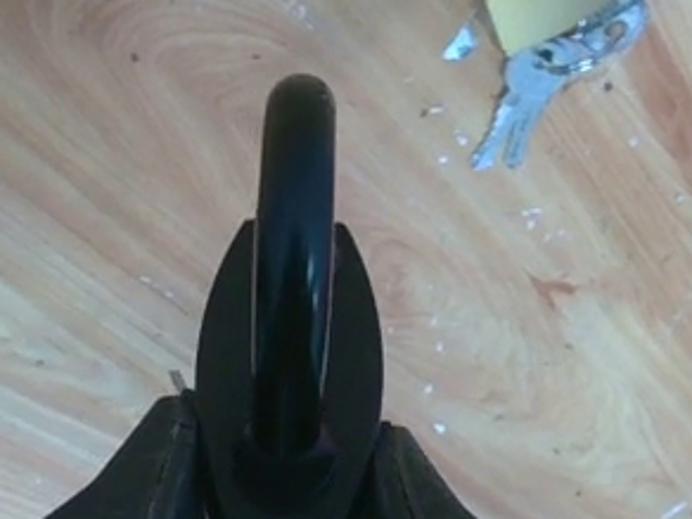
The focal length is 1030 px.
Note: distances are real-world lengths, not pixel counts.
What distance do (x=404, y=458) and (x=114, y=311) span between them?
18.3 cm

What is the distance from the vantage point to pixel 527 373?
1.274 ft

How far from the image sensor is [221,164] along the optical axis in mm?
271

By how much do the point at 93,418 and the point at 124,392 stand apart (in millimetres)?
13

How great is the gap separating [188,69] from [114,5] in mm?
25

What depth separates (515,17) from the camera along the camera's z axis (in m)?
0.259

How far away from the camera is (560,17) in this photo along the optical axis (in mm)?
263

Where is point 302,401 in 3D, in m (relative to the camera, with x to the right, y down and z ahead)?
(-0.005, 0.017, 0.120)

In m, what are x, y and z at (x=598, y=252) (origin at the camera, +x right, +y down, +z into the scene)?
(0.086, -0.002, 0.358)

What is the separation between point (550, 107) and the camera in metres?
0.305

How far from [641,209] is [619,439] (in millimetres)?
137

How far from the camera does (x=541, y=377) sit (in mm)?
394

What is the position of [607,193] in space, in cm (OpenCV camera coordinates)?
(8.4, -2.1, 33.9)

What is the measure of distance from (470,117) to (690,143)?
0.088 meters

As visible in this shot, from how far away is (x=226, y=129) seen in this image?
0.265 metres

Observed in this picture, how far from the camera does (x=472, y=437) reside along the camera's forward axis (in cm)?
40.4

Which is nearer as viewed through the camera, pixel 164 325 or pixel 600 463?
pixel 164 325

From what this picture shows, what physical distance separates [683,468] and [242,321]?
40.7cm

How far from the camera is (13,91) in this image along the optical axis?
23.5 cm
